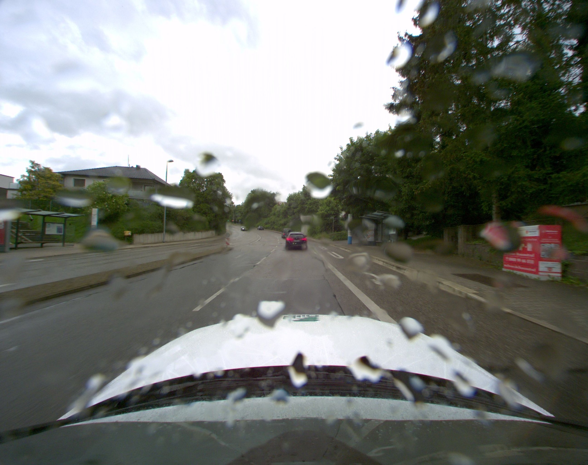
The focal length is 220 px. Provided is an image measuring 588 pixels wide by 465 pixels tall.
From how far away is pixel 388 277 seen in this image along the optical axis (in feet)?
24.4

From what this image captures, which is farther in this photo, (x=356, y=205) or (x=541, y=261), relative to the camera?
(x=356, y=205)

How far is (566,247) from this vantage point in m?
6.70

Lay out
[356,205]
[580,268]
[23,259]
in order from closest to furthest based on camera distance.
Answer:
[580,268] < [23,259] < [356,205]

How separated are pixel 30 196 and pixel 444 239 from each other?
4895 cm

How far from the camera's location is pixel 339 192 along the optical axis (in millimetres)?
24476

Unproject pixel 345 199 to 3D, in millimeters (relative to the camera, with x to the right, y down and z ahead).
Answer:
(5051, -3382, 23508)

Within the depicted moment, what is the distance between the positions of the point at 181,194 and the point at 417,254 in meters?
43.0

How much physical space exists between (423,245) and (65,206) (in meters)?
40.2

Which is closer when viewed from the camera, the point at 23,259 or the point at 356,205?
the point at 23,259

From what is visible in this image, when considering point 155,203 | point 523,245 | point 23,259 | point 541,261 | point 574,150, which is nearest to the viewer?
point 541,261

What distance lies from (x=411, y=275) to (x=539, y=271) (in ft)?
11.2

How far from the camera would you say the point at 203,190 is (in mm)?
43267

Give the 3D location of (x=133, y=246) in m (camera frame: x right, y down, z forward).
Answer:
(-17.17, 1.56, 22.93)

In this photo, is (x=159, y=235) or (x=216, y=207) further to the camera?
(x=216, y=207)

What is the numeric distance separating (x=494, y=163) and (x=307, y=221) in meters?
47.4

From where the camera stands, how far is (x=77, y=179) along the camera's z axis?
3484 centimetres

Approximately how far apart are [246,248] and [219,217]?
84.5 feet

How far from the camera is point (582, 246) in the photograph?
6.62m

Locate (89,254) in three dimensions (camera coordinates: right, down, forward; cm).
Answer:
(-1505, 169, 1590)

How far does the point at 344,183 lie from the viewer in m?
22.1

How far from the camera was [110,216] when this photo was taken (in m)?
25.8

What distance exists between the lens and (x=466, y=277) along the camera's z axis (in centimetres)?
675
